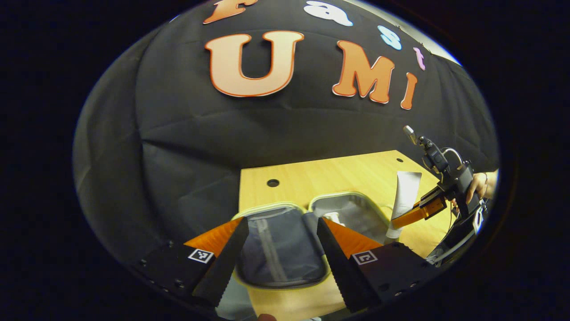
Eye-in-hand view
Which is further off, the black cloth wall seen at (267, 129) or the suitcase seen at (275, 240)? Format: JSON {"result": "black cloth wall"}
Which is further off, pixel (344, 62) or pixel (392, 101)? Format: JSON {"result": "pixel (392, 101)"}
Which is further off, pixel (254, 147) or pixel (295, 84)? Format: JSON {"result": "pixel (254, 147)"}
Which is further off, pixel (267, 89) or pixel (335, 235)? Format: JSON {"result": "pixel (267, 89)"}
the depth at pixel (337, 104), in inches? Format: JSON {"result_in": 21.7}
Length of the straight line joining the black cloth wall seen at (267, 129) and pixel (254, 147), in inches? Format: JSON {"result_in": 4.5}
